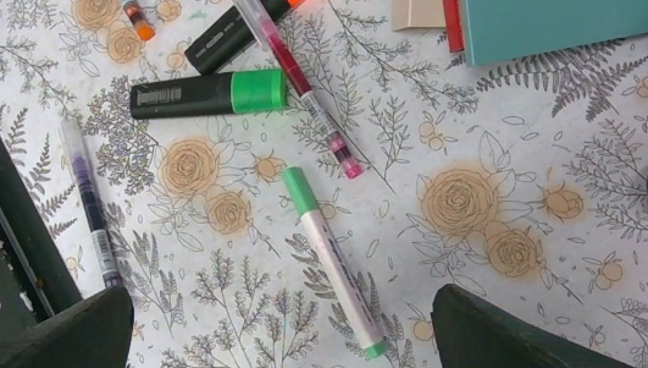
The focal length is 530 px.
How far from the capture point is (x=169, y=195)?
0.34m

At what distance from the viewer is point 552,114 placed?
320mm

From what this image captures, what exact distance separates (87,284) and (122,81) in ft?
0.47

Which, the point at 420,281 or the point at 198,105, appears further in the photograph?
the point at 198,105

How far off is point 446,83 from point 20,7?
0.32 m

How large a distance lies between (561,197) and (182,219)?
229mm

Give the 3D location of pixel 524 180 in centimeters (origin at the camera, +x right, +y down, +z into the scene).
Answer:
(11.4, -0.1, 31.3)

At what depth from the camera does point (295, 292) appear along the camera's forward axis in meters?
0.32

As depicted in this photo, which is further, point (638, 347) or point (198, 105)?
point (198, 105)

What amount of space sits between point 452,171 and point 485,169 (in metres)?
0.02

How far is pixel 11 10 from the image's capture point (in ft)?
1.30

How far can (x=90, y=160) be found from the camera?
1.172ft

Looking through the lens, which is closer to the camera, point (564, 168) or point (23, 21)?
point (564, 168)

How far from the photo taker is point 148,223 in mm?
340

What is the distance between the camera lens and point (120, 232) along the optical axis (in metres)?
0.34

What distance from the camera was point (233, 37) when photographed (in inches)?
13.70

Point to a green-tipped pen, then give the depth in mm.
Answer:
(331,261), 308 mm

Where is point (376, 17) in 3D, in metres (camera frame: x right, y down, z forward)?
(0.032, -0.105, 0.350)
